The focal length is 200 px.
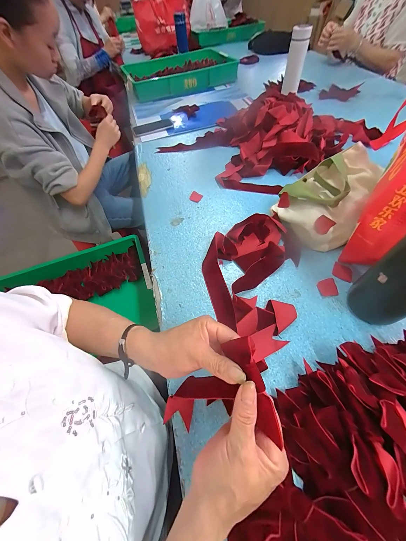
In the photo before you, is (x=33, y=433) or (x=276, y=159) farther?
(x=276, y=159)

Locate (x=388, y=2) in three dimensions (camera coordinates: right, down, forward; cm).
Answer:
(87.3, -126.1, 96.3)

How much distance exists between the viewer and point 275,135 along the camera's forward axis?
2.027 feet

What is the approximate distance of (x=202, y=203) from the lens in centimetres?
56.1

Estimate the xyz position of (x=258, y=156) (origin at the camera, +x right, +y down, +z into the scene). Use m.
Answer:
(0.170, -0.349, 0.628)

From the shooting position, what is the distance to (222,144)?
73.1 cm

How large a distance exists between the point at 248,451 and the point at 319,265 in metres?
0.35

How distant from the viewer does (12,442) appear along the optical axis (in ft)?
0.49

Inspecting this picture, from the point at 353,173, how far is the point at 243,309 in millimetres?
381

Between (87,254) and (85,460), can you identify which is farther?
(87,254)

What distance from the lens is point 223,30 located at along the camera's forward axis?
1.55m

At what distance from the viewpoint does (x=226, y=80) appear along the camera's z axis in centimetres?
103.5

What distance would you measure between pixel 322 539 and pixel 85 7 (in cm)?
215.9

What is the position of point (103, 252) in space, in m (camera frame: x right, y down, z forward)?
(-0.357, -0.065, 0.734)

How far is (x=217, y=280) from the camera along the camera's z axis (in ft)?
1.35

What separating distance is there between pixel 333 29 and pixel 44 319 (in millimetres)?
1674

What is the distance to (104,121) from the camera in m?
0.67

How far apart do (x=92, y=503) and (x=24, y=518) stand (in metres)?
0.06

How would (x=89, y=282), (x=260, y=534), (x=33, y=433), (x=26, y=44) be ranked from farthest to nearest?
(x=89, y=282) → (x=26, y=44) → (x=260, y=534) → (x=33, y=433)

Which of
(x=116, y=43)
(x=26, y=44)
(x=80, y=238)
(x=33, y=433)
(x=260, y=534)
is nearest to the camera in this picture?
(x=33, y=433)

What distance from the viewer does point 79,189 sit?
0.69 metres

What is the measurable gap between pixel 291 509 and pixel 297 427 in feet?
0.25

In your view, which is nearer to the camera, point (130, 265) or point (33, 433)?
point (33, 433)
